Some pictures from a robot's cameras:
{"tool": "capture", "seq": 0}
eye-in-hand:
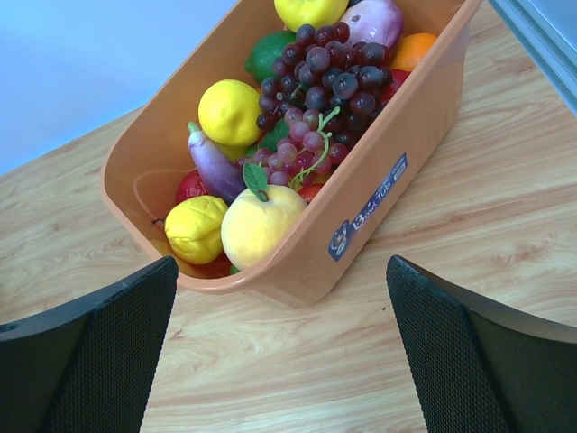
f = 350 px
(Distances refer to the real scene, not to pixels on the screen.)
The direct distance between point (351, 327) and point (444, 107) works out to 24.3 centimetres.
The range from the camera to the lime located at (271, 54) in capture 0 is 39.0 centimetres.
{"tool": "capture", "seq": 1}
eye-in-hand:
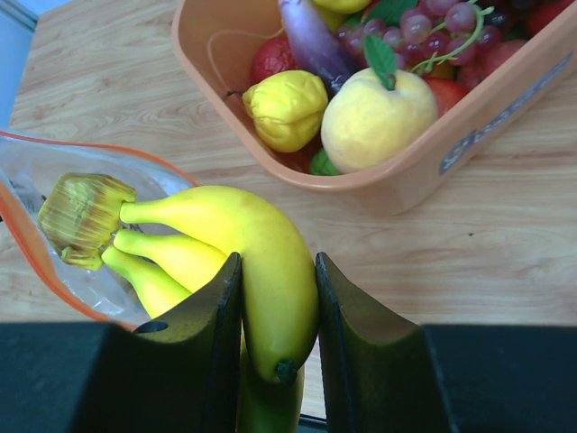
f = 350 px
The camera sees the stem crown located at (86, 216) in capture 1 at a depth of 19.2 centimetres.
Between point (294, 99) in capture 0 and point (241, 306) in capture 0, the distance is 24.8 centimetres.
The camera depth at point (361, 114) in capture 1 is 21.5 centimetres.
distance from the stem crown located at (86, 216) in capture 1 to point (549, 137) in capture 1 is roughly 38.0 centimetres
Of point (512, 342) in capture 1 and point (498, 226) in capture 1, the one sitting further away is point (498, 226) in capture 1.
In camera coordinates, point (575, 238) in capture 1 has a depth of 29.0 centimetres.
